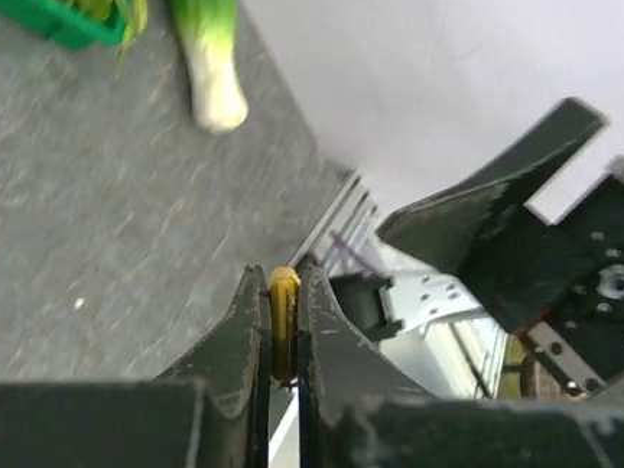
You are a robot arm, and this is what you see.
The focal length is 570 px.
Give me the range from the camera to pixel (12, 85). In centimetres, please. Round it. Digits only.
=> 47
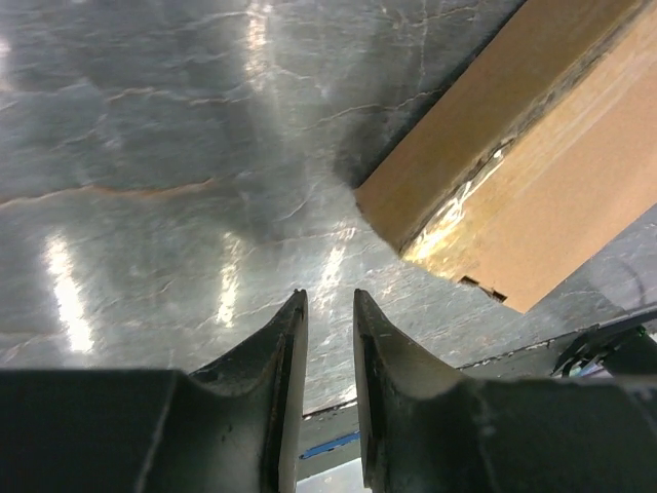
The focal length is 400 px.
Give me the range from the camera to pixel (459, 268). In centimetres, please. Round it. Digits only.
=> 14
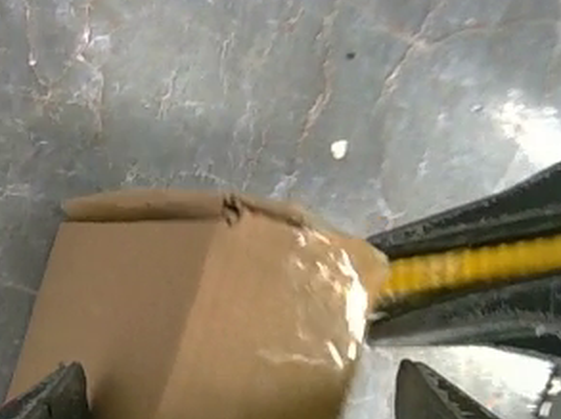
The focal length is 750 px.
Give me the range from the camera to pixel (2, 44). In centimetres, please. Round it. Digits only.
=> 23
